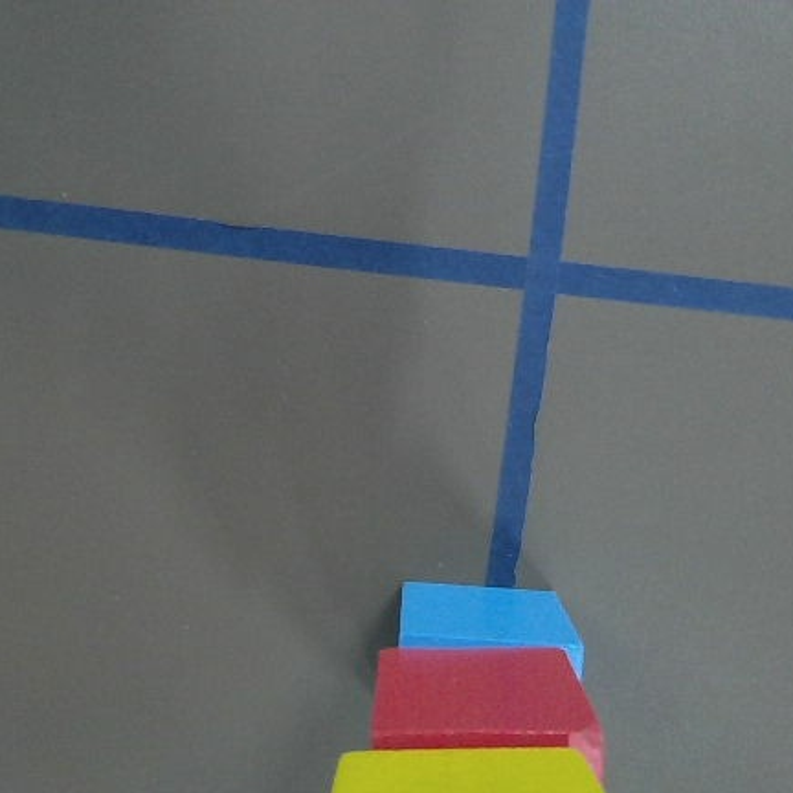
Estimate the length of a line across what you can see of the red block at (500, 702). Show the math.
True span ≈ 5.0 cm
Opposite edges: (377, 686), (595, 715)
Span in pixels = sqrt((595 - 377)^2 + (715 - 686)^2) = 220 px
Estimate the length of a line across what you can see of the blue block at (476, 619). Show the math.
True span ≈ 5.2 cm
Opposite edges: (403, 607), (579, 636)
Span in pixels = sqrt((579 - 403)^2 + (636 - 607)^2) = 178 px
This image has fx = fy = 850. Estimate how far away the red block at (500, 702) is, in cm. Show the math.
Distance from the camera = focal length * true span / span in pixels = 850 * 5.0 / 220 = 19.3 cm
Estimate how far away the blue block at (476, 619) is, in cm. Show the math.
Distance from the camera = focal length * true span / span in pixels = 850 * 5.2 / 178 = 24.8 cm
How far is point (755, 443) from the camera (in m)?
0.27
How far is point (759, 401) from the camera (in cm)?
26.9
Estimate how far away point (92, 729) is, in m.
0.28
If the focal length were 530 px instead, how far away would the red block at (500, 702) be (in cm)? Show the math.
Distance from the camera = focal length * true span / span in pixels = 530 * 5.0 / 220 = 12.0 cm
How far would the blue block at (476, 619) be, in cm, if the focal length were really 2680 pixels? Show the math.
Distance from the camera = focal length * true span / span in pixels = 2680 * 5.2 / 178 = 78.3 cm
